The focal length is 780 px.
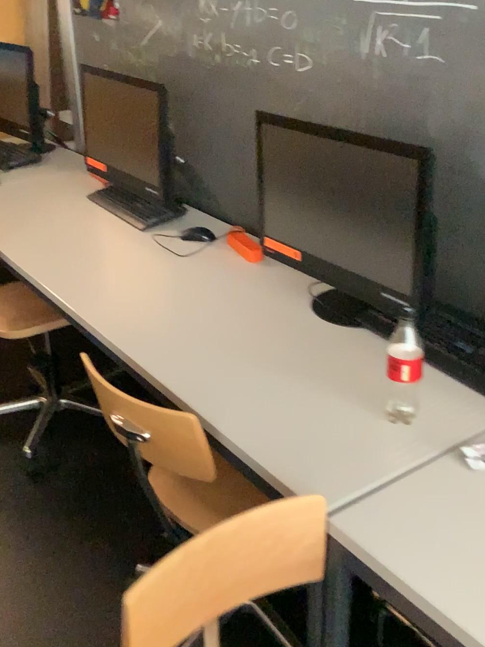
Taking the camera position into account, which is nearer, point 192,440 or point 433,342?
point 192,440

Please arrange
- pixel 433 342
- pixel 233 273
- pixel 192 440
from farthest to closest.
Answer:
pixel 233 273 → pixel 433 342 → pixel 192 440

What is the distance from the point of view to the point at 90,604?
2.05 meters

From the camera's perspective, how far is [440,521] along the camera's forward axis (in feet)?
4.05

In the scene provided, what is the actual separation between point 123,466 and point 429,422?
4.39ft

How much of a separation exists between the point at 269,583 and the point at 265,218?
1041mm

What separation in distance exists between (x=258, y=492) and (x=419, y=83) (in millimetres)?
987

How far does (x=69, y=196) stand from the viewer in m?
2.85

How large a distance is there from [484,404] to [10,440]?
175cm

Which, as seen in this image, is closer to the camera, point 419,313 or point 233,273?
point 419,313

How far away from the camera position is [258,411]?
5.05 feet

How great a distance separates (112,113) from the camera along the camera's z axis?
266 centimetres

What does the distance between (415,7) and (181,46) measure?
3.48ft

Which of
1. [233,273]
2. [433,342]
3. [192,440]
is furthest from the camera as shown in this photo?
[233,273]

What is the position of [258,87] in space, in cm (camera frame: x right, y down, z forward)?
(5, -70, 228)

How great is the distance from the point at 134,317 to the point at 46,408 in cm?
105

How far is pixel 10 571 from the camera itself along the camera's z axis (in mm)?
2162

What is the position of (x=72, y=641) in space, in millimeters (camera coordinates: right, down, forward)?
(-415, 776, 1957)

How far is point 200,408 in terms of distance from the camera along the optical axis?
156 centimetres

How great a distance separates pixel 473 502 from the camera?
4.18 feet

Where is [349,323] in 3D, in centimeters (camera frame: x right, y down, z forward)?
(26, 0, 185)

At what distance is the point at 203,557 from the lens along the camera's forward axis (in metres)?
1.14

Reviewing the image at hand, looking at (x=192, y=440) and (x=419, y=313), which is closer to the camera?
(x=192, y=440)
